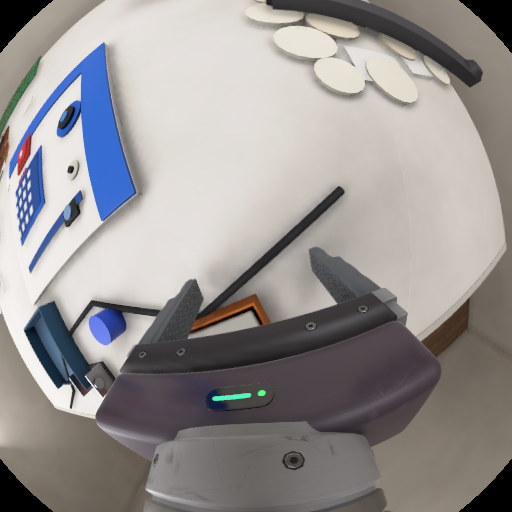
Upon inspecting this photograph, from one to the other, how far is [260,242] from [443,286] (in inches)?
11.06

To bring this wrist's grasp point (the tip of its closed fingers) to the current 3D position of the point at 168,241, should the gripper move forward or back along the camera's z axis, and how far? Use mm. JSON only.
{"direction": "forward", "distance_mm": 21}

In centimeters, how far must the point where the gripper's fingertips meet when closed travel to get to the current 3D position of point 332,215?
10.3

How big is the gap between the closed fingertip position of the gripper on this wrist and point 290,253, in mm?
46

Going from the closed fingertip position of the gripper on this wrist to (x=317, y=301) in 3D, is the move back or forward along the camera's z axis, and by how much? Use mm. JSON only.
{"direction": "forward", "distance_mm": 22}

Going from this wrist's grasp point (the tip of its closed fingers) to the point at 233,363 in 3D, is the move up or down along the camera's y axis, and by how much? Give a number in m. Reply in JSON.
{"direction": "down", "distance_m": 0.016}

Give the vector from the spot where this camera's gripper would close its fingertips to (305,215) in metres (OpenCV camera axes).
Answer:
(0.053, -0.060, 0.010)

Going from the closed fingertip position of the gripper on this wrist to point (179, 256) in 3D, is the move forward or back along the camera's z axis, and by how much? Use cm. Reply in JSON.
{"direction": "forward", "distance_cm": 2.3}

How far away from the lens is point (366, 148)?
0.588 ft

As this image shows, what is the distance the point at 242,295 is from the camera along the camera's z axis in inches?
8.26

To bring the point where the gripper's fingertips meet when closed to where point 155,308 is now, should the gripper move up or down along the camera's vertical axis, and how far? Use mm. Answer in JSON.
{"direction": "down", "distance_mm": 47}

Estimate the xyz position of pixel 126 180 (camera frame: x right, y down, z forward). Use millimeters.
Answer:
(-148, -87, 180)

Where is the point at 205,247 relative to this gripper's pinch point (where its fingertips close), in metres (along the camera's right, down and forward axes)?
(-0.052, -0.027, 0.020)

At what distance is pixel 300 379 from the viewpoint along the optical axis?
0.04m

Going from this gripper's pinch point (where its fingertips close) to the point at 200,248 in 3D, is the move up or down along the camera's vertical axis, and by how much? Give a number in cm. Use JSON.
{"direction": "up", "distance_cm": 2.6}

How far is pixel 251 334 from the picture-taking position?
0.07 meters

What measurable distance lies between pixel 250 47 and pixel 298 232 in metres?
0.27

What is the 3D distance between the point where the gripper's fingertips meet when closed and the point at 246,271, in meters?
0.02

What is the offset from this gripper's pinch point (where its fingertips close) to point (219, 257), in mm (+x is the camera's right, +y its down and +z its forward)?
(-37, -17, 20)

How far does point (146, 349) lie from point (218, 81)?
280mm
